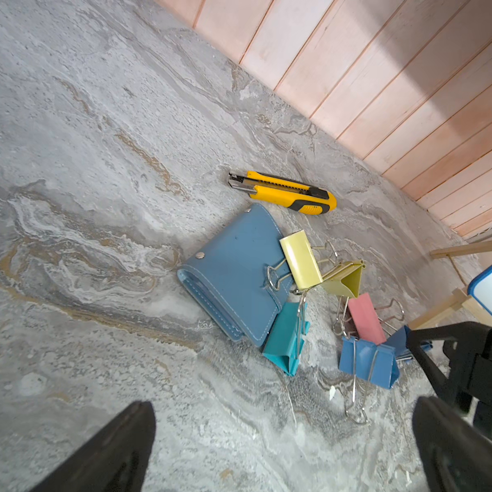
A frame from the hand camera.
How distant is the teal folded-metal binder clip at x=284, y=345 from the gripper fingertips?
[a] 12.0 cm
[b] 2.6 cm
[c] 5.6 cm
[a] 12.0 cm
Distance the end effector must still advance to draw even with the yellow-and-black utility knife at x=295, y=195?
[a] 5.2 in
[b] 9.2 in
[b] 9.2 in
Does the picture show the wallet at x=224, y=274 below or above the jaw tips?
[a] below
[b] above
[b] above
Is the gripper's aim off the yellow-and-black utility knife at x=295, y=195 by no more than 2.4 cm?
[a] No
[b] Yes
[b] Yes
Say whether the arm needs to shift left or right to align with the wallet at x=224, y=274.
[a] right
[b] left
[b] left
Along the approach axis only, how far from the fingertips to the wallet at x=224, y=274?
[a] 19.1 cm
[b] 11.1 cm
[b] 11.1 cm
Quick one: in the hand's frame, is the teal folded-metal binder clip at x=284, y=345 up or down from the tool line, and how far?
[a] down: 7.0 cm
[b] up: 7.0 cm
[a] down: 7.0 cm
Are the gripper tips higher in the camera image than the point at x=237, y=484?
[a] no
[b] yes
[b] yes
